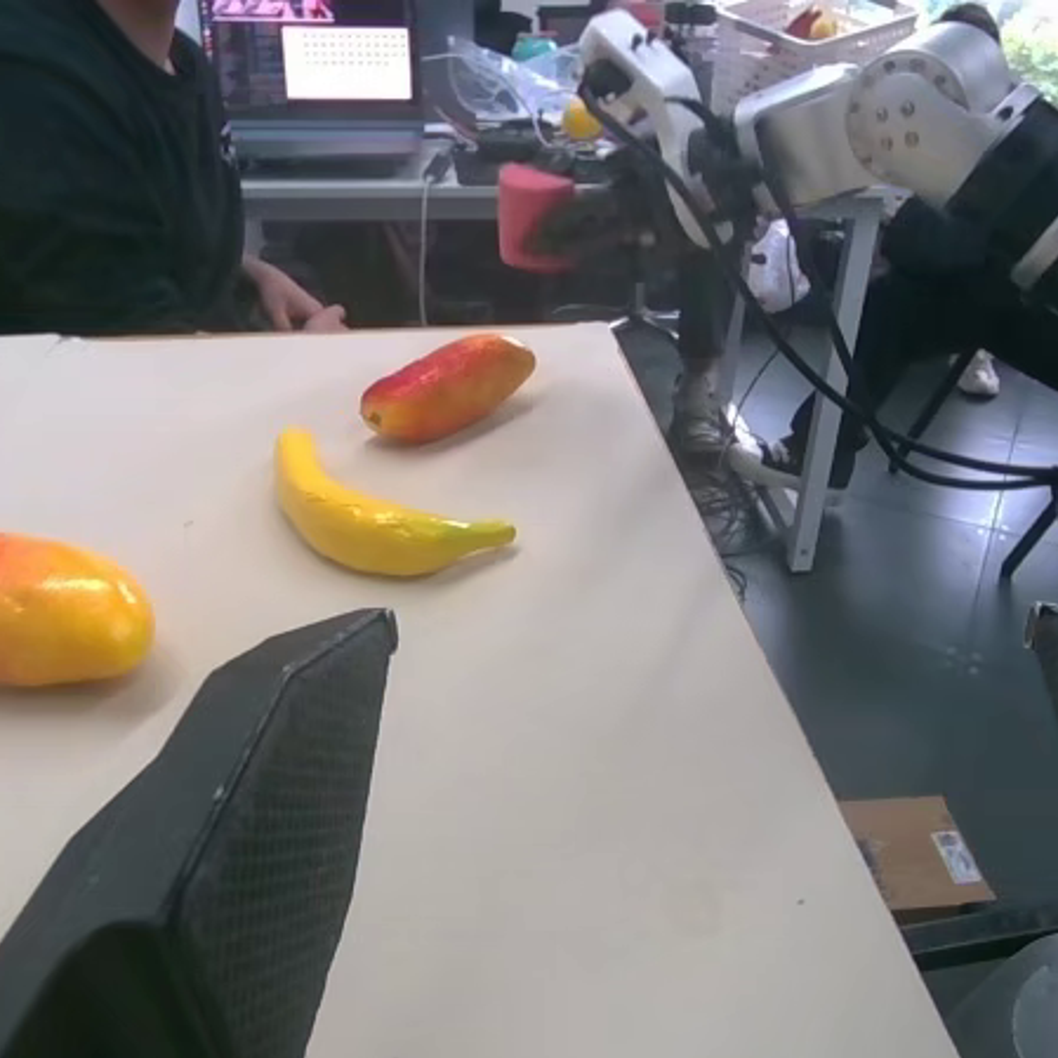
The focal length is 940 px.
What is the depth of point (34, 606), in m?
0.349
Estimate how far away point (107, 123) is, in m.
0.890
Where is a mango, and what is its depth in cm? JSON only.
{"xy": [12, 611], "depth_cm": 34.8}
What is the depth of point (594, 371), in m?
0.682
